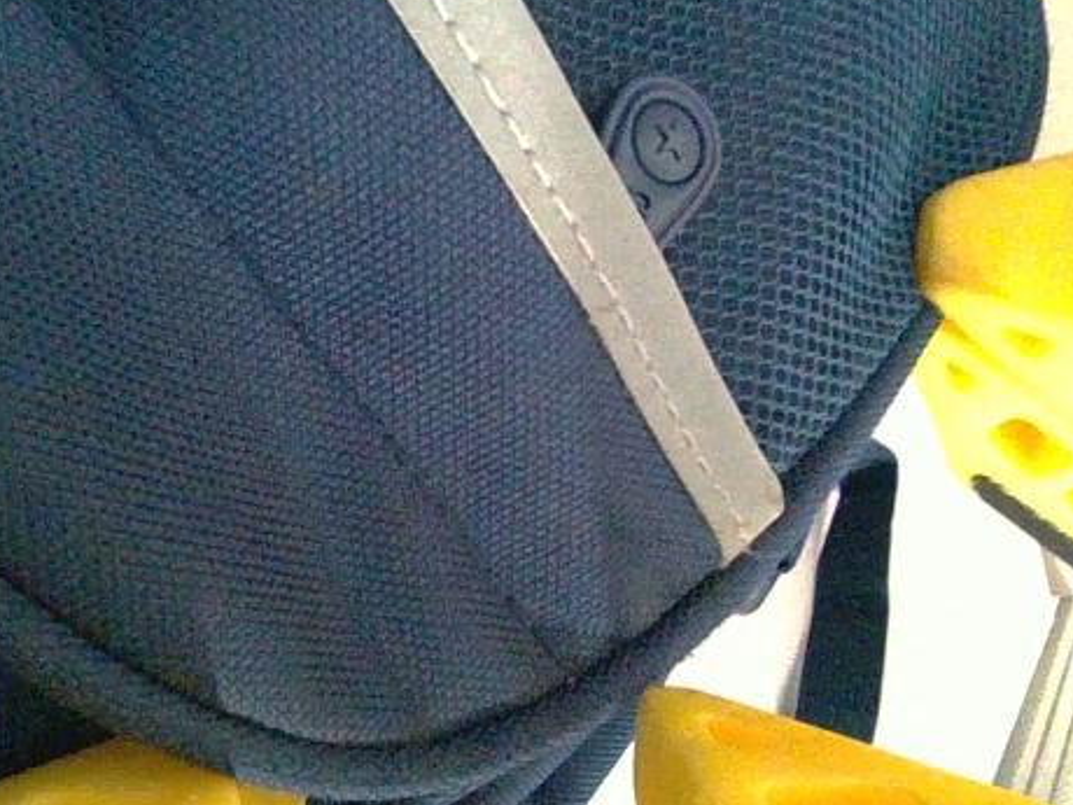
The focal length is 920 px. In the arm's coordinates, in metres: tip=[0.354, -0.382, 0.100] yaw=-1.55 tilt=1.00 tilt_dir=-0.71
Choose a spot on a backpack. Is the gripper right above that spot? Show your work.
Backpack: pixel (180, 302)
Spot straight below the gripper: (477, 729)
Offset right in the image: about -0.039 m
Offset up in the image: about 0.035 m
Image right, in the arm's axes = (cos(yaw), sin(yaw)) = (cos(-1.55), sin(-1.55)) = (0.021, -1.000)
Image up, in the arm's axes = (-sin(yaw), cos(yaw)) = (1.000, 0.021)
Move = offset right * image right + offset up * image up = -0.039 * (0.021, -1.000) + 0.035 * (1.000, 0.021) = (0.034, 0.040) m
Goal = tip + move = (0.354, -0.382) + (0.034, 0.040) = (0.388, -0.342) m
Length of the move = sqrt(0.034^2 + 0.040^2) = 0.052 m
Lined up (within 0.02 m)? 0.052 >= 0.02, so no
